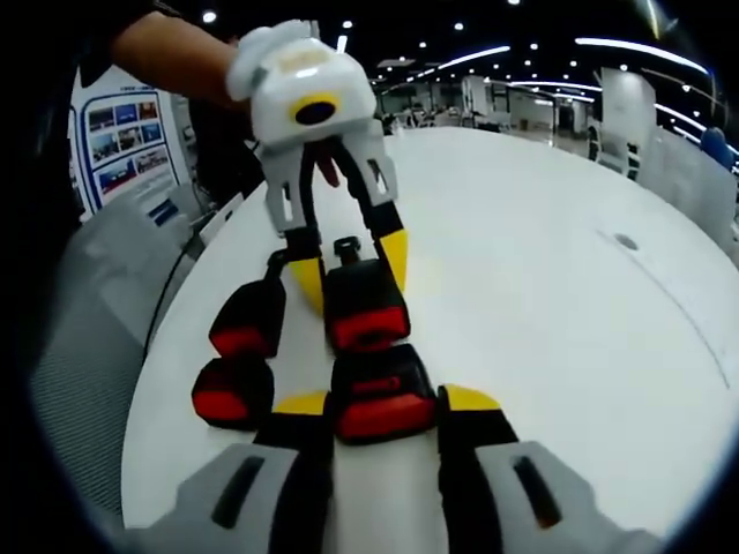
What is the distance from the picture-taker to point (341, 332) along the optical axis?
138 mm

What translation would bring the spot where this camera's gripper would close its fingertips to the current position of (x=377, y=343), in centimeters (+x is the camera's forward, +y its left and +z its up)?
(1.5, 0.4, 2.7)

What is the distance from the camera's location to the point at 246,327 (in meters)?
0.144

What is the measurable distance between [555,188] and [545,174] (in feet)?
0.310

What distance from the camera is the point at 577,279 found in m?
0.169

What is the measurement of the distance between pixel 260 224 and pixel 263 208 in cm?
9.4

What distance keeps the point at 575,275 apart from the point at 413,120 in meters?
5.723

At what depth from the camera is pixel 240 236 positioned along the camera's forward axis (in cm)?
35.3

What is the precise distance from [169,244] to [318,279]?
320 millimetres

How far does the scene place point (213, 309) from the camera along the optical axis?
0.215 meters

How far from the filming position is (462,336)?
0.152m

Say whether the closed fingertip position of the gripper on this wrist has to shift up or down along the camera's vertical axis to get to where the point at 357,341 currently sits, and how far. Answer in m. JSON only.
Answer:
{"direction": "up", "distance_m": 0.029}

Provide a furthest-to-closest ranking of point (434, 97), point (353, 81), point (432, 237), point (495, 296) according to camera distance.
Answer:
point (434, 97) → point (432, 237) → point (495, 296) → point (353, 81)

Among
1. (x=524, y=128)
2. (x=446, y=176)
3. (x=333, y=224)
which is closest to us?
(x=333, y=224)

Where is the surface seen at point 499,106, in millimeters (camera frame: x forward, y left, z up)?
(4016, -2824, 4111)

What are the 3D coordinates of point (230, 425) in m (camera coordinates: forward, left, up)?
(0.108, 0.087, -0.084)

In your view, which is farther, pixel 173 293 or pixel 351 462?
pixel 173 293

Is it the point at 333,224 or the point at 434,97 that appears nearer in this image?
the point at 333,224

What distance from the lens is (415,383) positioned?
0.106m

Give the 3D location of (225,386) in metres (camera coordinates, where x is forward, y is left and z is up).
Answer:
(0.110, 0.086, -0.058)

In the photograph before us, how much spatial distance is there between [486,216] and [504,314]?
0.166 m

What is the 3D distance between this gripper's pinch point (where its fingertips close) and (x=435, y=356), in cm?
4.2

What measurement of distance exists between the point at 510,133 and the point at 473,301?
5.701 m

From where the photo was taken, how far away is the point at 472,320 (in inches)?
6.36

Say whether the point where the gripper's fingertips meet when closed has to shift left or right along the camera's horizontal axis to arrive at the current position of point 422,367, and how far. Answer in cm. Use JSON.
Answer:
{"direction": "right", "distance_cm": 1.8}

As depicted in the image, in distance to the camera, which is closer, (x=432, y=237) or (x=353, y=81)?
(x=353, y=81)

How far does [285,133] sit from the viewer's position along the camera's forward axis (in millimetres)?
109
